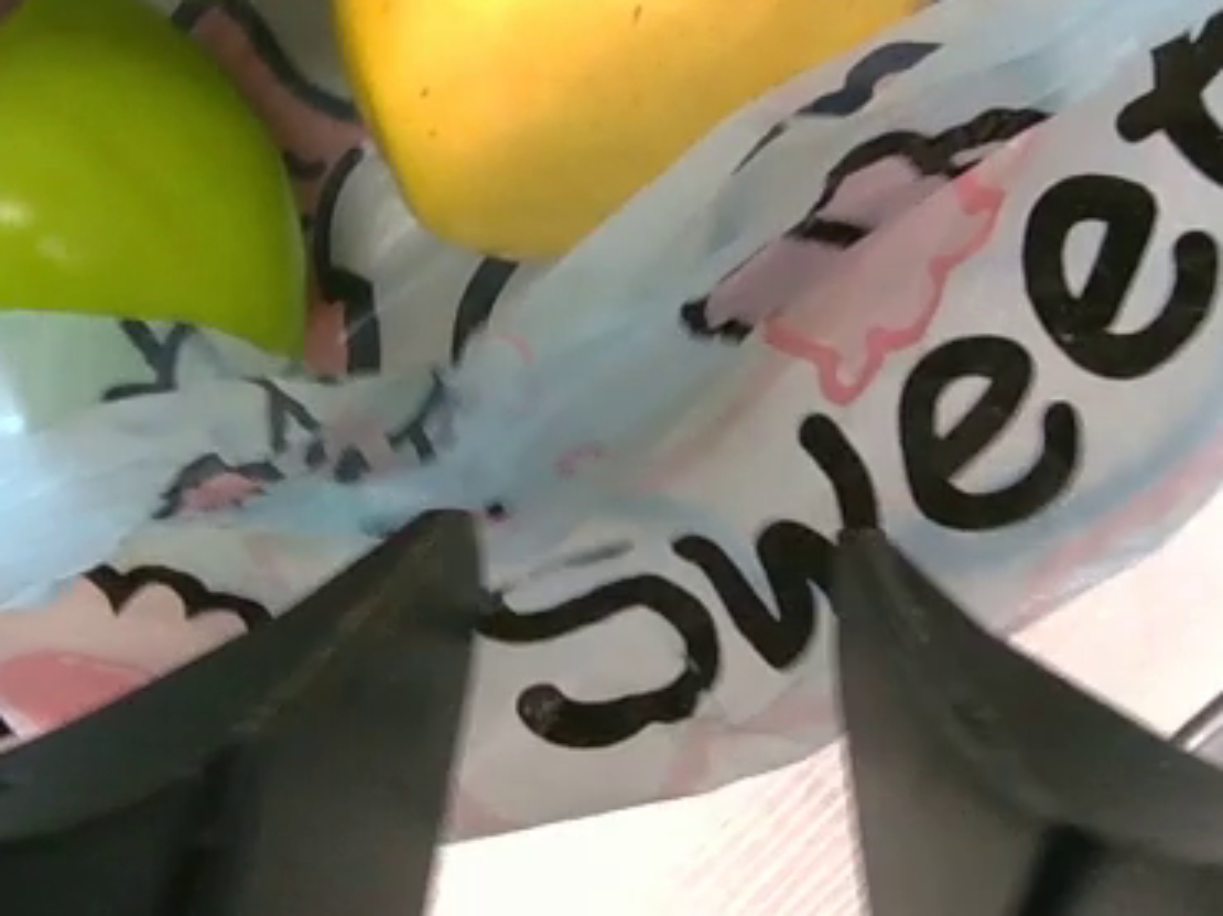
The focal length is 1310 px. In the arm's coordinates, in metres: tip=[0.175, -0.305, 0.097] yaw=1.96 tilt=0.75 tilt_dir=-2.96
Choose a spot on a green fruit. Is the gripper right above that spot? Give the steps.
Green fruit: pixel (117, 180)
Where the gripper would land: (587, 427)
Error right in the image ~ -0.062 m
Error up in the image ~ 0.042 m
Image right, in the arm's axes = (cos(yaw), sin(yaw)) = (cos(1.96), sin(1.96)) = (-0.379, 0.925)
Image up, in the arm's axes = (-sin(yaw), cos(yaw)) = (-0.925, -0.379)
Move = error right * image right + error up * image up = -0.062 * (-0.379, 0.925) + 0.042 * (-0.925, -0.379) = (-0.015, -0.073) m
Target = tip + move = (0.175, -0.305) + (-0.015, -0.073) = (0.160, -0.378) m
Distance to move = sqrt((-0.015)**2 + (-0.073)**2) = 0.075 m
Lined up (within 0.02 m)? 0.075 >= 0.02, so no
